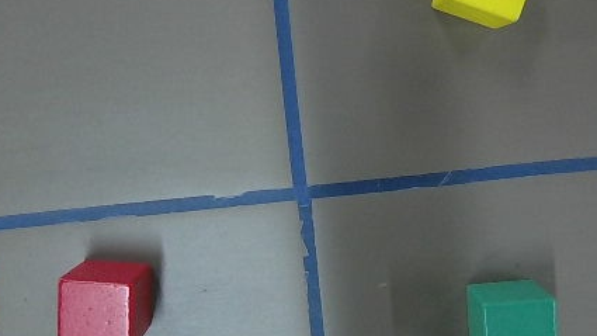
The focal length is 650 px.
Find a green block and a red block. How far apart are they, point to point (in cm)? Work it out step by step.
Green block: pixel (513, 319), depth ≈ 43.1 cm
Red block: pixel (104, 298), depth ≈ 42.1 cm
Gap across the image ≈ 26.8 cm
Depth gap = 43.1 − 42.1 = 1.0 cm
Total distance = √(gap across the image² + depth gap²) = √(26.8² + 1.0²) = 26.8 cm
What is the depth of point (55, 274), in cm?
47.2
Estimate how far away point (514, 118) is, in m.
0.46
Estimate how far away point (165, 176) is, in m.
0.46
